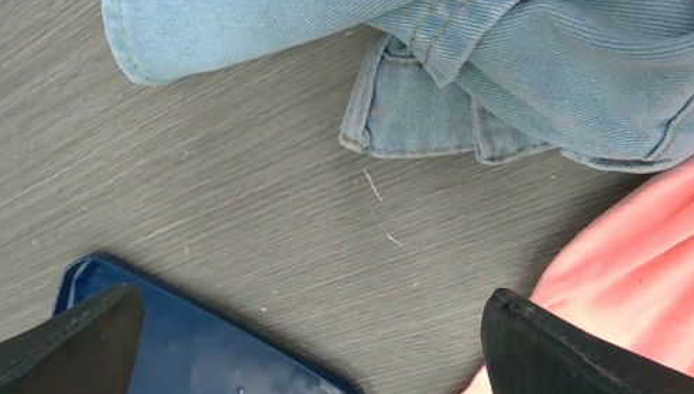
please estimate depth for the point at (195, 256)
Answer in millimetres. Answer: 311mm.
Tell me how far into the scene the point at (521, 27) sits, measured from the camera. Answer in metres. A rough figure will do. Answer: The point at (521, 27) sits about 0.17m away.
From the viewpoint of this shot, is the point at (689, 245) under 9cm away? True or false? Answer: False.
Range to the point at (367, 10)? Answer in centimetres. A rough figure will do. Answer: Close to 19cm.
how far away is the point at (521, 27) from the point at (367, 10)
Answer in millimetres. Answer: Straight line: 45mm.
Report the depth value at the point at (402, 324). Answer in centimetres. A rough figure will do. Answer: 28cm, roughly.
